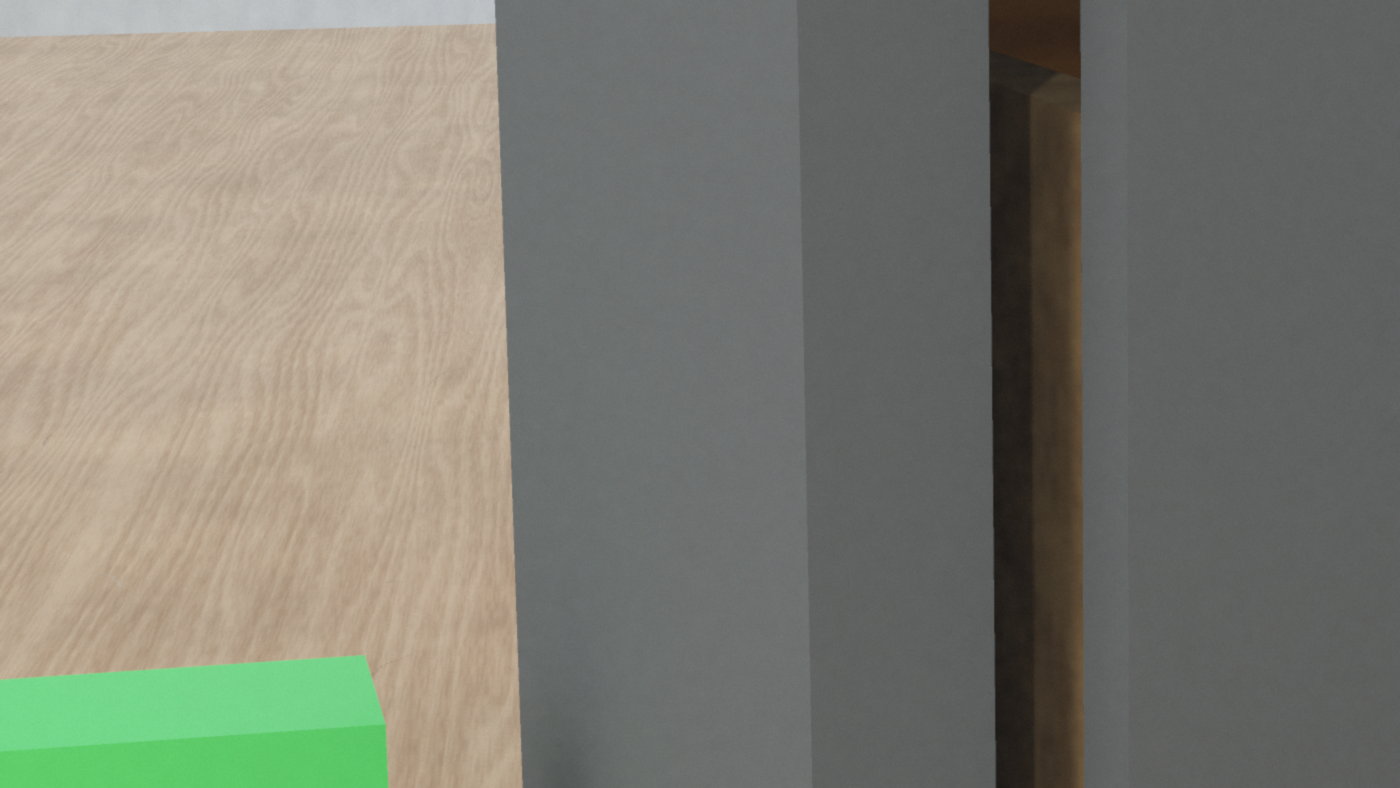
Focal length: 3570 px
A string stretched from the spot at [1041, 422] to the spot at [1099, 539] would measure 0.9 inches.
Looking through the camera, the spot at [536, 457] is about 17.2 inches away.
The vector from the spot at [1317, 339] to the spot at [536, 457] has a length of 6.8 inches.
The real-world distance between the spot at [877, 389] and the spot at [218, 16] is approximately 168.4 inches.
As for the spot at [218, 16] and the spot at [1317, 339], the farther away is the spot at [218, 16].
